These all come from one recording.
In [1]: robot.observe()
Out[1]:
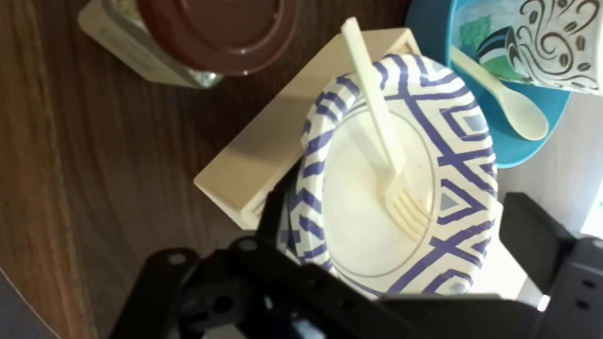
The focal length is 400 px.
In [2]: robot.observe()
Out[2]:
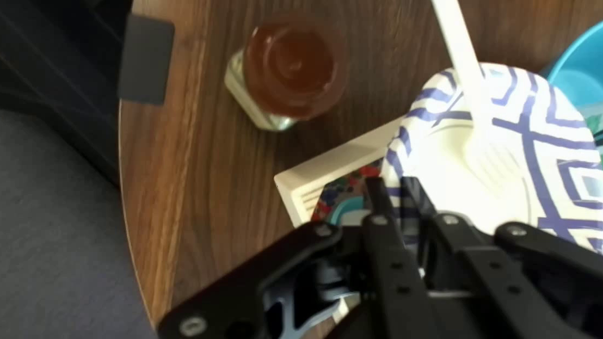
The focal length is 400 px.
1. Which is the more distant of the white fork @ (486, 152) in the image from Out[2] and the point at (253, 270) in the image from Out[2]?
The white fork @ (486, 152) in the image from Out[2].
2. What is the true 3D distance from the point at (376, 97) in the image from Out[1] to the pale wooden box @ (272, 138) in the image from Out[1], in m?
Approx. 0.057 m.
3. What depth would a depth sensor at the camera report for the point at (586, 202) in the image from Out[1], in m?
Approx. 0.558 m.
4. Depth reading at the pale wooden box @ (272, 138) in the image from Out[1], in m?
Approx. 0.204 m.
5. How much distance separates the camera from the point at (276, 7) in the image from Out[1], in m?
Approx. 0.116 m.
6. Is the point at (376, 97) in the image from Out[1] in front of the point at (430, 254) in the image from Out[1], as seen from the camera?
Yes.
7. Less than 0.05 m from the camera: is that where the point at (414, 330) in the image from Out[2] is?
No.
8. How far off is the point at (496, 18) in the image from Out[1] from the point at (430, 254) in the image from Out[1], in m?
Approx. 0.166 m.
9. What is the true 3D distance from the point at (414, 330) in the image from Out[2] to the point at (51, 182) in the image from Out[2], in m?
Approx. 0.935 m.
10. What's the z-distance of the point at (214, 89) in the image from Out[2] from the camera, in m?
Approx. 0.257 m.
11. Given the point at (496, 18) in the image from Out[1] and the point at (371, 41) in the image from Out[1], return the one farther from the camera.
The point at (496, 18) in the image from Out[1].
